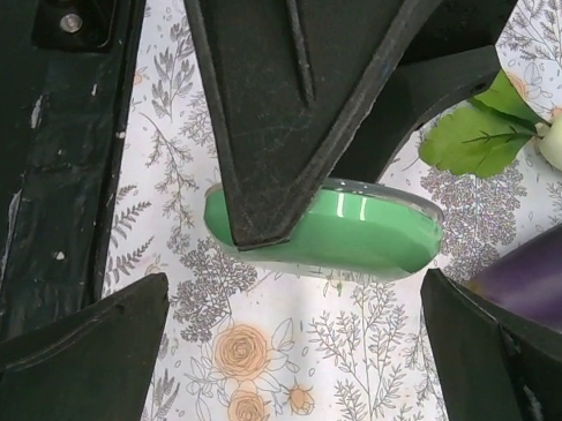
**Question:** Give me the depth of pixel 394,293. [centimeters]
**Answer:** Roughly 34.7 cm.

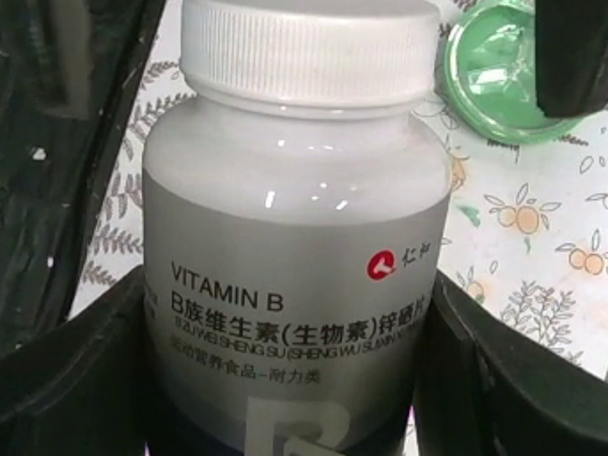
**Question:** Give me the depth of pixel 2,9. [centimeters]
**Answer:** Roughly 8.3 cm.

